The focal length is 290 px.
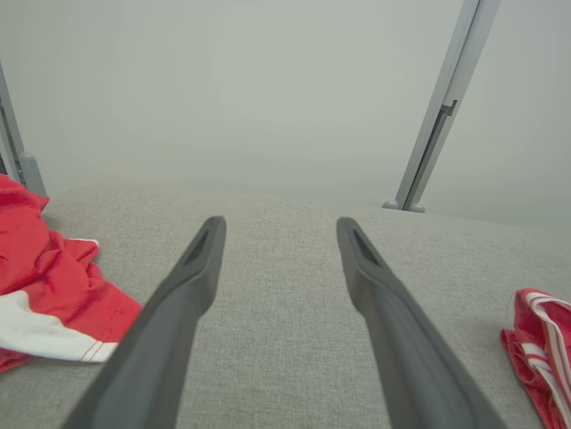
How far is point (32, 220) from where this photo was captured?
0.260 metres

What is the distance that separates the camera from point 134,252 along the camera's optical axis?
0.304 meters

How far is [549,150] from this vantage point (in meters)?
0.662

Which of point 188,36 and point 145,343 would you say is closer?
point 145,343

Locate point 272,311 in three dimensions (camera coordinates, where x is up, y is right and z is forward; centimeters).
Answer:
(-8.4, -1.2, 25.4)

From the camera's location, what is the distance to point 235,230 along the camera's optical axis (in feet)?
1.157

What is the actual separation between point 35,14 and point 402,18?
2.524ft

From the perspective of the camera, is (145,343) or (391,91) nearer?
(145,343)

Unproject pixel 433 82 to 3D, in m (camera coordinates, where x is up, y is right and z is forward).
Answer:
(0.283, 0.319, 0.608)

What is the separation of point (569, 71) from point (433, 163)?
0.325 m

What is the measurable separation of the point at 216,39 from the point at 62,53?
0.358 metres

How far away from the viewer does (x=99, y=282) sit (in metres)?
0.250

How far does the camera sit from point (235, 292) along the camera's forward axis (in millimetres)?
269

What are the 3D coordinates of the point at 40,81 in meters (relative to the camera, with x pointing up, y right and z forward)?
(0.313, -0.579, 0.664)

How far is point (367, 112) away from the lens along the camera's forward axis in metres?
0.650

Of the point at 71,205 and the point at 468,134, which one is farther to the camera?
the point at 468,134

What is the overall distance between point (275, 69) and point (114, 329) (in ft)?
1.879

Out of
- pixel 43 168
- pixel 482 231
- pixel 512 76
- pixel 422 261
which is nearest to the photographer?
pixel 422 261

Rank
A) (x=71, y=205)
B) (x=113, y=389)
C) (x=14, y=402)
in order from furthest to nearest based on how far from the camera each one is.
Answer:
(x=71, y=205) → (x=14, y=402) → (x=113, y=389)

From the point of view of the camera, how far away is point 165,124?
2.289 ft

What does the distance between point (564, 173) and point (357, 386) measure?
0.831 m

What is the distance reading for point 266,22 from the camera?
1.883ft

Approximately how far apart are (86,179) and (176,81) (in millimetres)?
388
